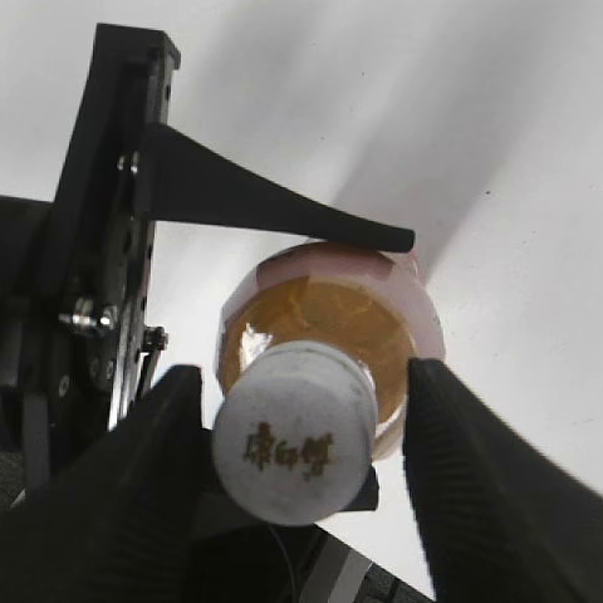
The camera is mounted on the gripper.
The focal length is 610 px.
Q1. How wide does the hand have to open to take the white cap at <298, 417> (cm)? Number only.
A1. 2.8

